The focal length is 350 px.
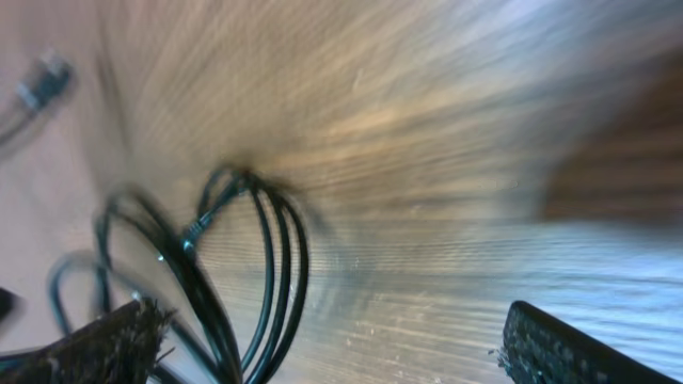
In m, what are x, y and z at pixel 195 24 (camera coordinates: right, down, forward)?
(-0.074, -0.087, 0.179)

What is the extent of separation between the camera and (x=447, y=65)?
112 millimetres

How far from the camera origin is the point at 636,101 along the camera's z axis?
8.7cm

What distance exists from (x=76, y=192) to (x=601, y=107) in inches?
21.06

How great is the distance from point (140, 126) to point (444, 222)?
0.239 metres

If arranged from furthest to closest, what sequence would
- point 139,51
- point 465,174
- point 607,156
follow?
point 139,51 > point 465,174 > point 607,156

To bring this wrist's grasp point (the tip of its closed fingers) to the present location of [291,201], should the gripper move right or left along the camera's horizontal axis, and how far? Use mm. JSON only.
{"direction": "left", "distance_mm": 24}

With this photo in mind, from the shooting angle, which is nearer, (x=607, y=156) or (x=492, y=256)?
(x=607, y=156)

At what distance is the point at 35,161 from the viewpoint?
518 millimetres

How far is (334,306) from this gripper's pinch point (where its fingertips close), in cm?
10.5

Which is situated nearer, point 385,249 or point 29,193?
point 385,249

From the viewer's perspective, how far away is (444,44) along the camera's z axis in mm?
110

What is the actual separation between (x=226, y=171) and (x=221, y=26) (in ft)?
0.269

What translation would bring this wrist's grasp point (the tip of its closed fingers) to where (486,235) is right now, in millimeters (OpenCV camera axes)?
(54, -19, 30)

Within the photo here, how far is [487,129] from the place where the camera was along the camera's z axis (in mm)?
112

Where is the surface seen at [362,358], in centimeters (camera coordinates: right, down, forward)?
(1.4, 9.6, 19.6)

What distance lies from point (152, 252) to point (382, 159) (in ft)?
0.983

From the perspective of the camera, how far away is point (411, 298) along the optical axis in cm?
15.7

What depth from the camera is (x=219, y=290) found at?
28.1cm

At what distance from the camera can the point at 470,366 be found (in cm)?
15.1

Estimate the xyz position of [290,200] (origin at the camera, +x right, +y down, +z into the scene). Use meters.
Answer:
(-0.025, 0.005, 0.184)

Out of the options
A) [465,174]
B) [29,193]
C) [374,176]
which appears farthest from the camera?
[29,193]

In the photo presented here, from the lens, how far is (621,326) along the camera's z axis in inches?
4.26

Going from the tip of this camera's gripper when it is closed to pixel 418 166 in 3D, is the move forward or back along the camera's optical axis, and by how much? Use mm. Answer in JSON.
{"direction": "forward", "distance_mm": 37}

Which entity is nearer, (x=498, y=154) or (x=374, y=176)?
(x=498, y=154)

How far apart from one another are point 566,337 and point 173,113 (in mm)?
233

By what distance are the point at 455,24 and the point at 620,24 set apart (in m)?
0.041
